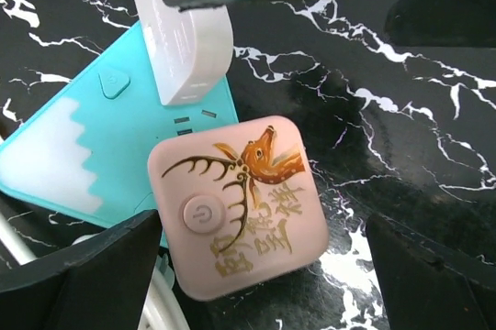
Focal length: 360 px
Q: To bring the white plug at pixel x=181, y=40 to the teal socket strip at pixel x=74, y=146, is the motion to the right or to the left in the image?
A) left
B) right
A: A
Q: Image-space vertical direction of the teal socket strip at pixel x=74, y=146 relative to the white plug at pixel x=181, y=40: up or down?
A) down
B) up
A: A
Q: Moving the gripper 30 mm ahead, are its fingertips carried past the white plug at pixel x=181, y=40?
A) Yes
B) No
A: B
